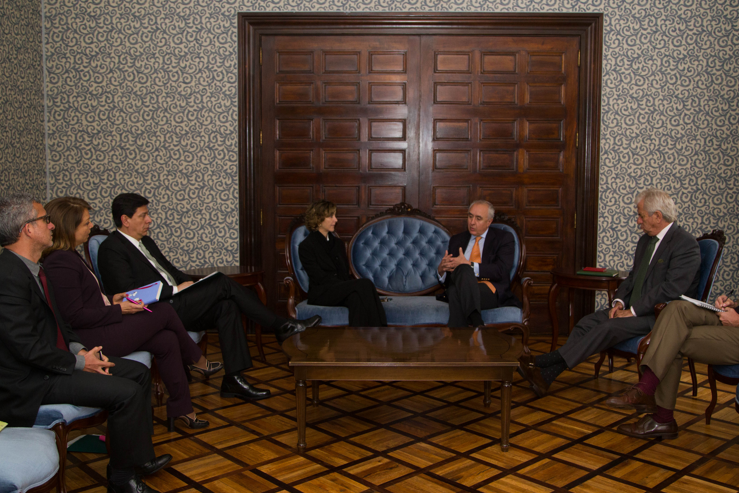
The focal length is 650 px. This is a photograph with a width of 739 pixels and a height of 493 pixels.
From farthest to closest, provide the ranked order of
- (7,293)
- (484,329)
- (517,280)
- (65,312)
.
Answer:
(517,280), (484,329), (65,312), (7,293)

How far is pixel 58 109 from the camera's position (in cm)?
573

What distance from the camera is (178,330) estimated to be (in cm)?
368

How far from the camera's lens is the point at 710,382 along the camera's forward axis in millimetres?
3507

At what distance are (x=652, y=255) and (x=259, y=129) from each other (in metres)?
3.38

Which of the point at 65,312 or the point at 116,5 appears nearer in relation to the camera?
the point at 65,312

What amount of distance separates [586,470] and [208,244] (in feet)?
12.5

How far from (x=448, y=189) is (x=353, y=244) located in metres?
1.06

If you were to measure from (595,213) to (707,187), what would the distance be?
987mm

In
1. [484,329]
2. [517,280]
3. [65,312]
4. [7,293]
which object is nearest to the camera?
[7,293]

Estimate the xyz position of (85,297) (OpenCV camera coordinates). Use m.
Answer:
(-1.40, 0.25, 3.31)

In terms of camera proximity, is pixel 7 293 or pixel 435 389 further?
pixel 435 389

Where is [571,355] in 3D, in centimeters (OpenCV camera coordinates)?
(120, 64, 384)

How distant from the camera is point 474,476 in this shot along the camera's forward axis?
9.65 ft

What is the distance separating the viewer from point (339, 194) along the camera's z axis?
5715 millimetres

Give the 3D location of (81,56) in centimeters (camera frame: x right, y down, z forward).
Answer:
(-246, -162, 569)

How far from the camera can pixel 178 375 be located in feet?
11.5

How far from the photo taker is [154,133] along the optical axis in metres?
5.71

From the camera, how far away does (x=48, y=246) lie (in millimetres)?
2924

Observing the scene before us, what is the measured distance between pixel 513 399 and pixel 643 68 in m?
3.20

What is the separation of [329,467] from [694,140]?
169 inches

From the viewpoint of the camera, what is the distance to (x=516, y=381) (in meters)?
4.34

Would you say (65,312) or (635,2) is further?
(635,2)
